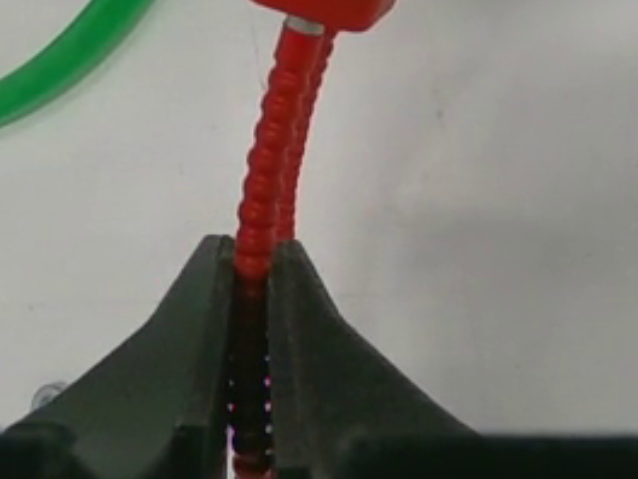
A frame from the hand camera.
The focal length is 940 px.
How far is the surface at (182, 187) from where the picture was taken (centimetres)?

25.6 cm

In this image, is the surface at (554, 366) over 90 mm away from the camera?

yes

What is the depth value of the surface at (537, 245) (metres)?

0.205 m

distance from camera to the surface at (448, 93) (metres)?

0.209 m

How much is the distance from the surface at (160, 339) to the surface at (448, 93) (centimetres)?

12.5 cm

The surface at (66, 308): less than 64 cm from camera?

yes

